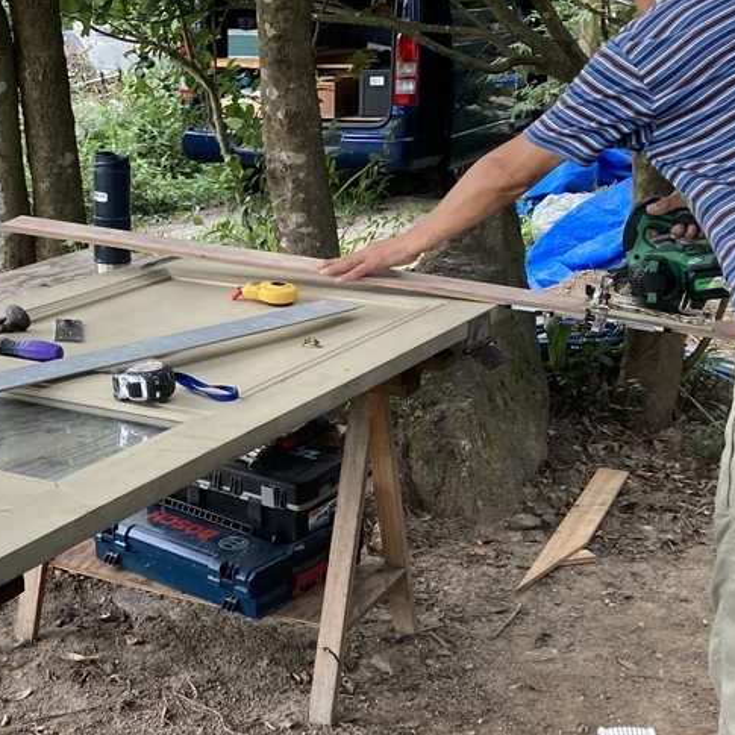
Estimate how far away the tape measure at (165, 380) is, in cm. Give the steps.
Edge pixels: (113, 392), (237, 387)
Physical span ≈ 20.1 cm
Span in pixels = √((237 − 113)² + (392 − 387)²) = 124 px
Focal length ≈ 1470 px
Distance = focal length × physical span / span in pixels = 1470 × 20.1 / 124 = 238.3 cm
